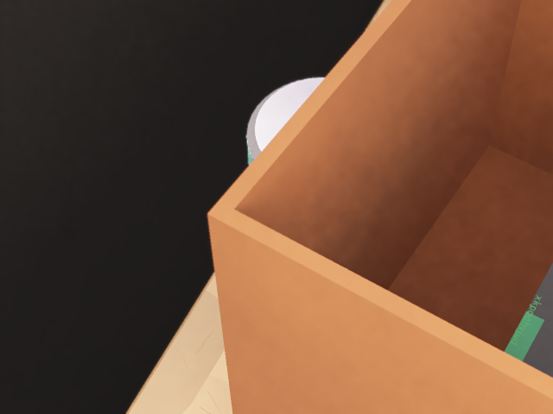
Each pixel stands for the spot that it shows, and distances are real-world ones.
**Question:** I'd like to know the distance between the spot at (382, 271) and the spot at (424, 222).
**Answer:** 5.0cm.

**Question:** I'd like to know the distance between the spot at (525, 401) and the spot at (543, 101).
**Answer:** 30.8cm.

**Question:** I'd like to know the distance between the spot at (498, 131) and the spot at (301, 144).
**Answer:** 28.4cm.

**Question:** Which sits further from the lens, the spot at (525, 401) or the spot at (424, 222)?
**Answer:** The spot at (424, 222).

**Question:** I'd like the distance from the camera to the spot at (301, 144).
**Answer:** 35.6cm.

